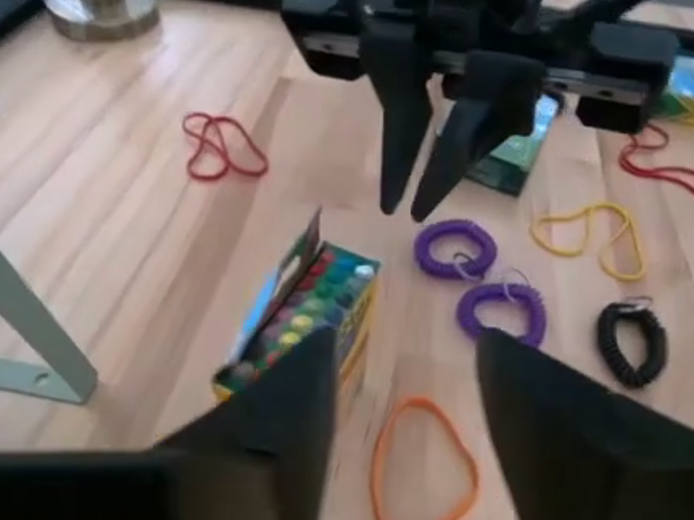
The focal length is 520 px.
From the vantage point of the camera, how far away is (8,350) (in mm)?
279

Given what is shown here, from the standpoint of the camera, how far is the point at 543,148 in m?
0.42

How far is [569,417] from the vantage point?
67 millimetres

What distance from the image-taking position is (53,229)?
1.101ft

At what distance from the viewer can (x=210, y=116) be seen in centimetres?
41.6

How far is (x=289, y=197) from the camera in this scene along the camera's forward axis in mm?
366

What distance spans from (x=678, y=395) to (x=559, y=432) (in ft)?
0.87

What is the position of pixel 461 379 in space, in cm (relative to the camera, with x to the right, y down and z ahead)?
(6.2, 6.5, 28.0)

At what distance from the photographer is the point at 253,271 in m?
0.32

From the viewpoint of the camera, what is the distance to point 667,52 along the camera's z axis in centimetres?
19.9

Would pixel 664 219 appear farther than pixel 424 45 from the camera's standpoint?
Yes

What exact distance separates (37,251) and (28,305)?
5.41 inches

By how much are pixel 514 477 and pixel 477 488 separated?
17.3cm

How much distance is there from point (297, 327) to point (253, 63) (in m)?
0.36

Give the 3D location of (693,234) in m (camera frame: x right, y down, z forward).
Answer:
(0.249, -0.018, 0.365)

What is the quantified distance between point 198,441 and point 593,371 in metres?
0.28

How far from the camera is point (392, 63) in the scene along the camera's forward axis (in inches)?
9.38

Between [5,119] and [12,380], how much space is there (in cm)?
23.8

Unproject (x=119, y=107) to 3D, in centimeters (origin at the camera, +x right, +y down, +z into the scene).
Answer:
(-18.2, -12.3, 42.4)

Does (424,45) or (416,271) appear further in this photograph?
(416,271)

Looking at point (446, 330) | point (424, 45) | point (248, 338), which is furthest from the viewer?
point (446, 330)

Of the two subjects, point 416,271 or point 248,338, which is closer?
point 248,338

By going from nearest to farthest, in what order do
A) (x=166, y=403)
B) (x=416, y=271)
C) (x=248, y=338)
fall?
(x=248, y=338)
(x=166, y=403)
(x=416, y=271)
